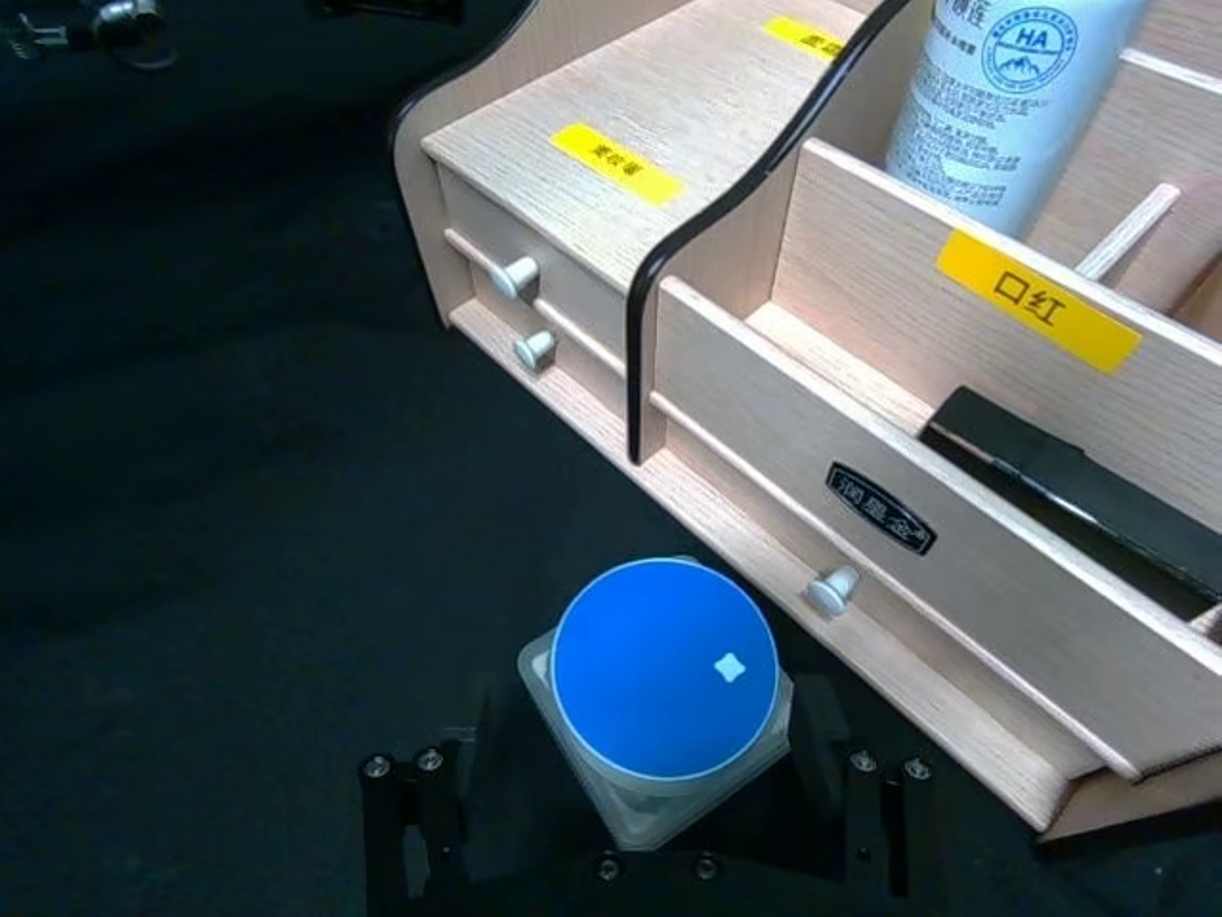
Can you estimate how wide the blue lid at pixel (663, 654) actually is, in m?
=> Approx. 0.053 m
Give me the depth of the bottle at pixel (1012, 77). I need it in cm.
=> Approx. 16.9 cm
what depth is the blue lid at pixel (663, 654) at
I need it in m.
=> Approx. 0.180 m
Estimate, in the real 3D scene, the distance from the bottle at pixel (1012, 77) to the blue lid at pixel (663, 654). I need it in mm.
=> Approx. 155 mm
